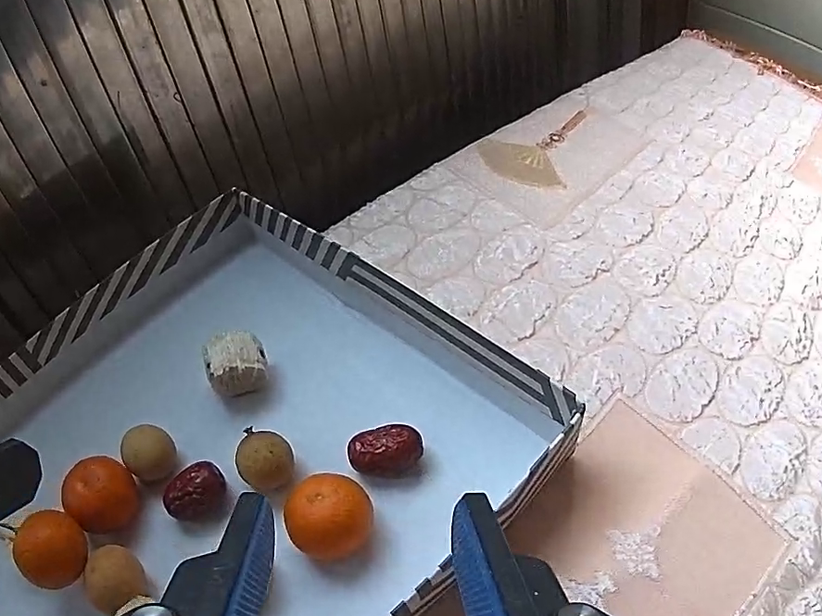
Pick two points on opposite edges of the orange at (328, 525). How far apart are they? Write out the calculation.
Actual size ≈ 3.1 cm
Opposite edges: (328, 473), (328, 560)
Size in pixels = 560 − 473 = 87 px
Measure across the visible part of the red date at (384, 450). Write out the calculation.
Actual size ≈ 2.9 cm
Opposite edges: (347, 450), (423, 450)
Size in pixels = 423 − 347 = 76 px
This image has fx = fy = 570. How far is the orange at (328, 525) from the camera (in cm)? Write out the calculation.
Depth = focal length × actual size ÷ size in pixels = 570 × 3.1 ÷ 87 = 20.3 cm
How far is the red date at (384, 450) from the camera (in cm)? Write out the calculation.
Depth = focal length × actual size ÷ size in pixels = 570 × 2.9 ÷ 76 = 21.8 cm
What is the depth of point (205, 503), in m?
0.220
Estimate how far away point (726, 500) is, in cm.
18.7
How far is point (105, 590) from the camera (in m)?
0.191
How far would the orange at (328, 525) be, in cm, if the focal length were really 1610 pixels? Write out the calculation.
Depth = focal length × actual size ÷ size in pixels = 1610 × 3.1 ÷ 87 = 57.4 cm
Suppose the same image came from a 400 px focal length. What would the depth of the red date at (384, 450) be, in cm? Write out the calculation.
Depth = focal length × actual size ÷ size in pixels = 400 × 2.9 ÷ 76 = 15.3 cm
